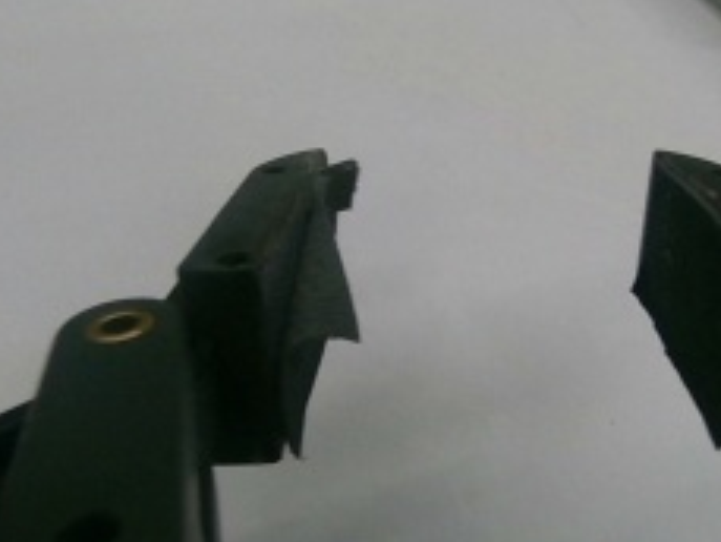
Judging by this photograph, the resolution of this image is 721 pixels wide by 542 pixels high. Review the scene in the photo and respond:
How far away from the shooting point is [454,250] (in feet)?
0.559

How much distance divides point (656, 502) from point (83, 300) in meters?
0.128

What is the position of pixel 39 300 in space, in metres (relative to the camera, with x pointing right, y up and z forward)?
(-0.068, -0.006, 0.157)

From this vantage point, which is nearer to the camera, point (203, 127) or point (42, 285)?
point (42, 285)

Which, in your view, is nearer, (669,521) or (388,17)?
(669,521)

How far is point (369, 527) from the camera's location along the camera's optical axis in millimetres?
130

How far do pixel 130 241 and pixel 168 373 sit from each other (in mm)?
105

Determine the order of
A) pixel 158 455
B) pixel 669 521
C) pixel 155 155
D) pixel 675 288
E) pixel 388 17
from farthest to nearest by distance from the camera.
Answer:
pixel 388 17
pixel 155 155
pixel 669 521
pixel 675 288
pixel 158 455

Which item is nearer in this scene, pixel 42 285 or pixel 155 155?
pixel 42 285

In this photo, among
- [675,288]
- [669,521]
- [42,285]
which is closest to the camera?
[675,288]

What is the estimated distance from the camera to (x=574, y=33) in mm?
233

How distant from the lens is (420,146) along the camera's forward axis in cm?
19.3

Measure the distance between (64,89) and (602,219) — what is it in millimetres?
152

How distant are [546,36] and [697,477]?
0.158 m

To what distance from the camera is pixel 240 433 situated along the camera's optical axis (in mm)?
87

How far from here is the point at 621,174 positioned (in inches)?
7.49

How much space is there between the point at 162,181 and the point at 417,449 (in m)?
0.094

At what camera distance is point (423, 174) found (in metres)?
0.186

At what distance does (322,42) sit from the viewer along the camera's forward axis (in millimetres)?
220

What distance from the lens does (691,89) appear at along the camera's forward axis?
8.57 inches

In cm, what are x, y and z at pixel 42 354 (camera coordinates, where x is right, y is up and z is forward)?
(-6.4, -1.7, 15.0)

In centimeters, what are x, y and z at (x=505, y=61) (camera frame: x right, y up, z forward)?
(4.8, 6.9, 22.0)

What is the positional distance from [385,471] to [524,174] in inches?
3.69
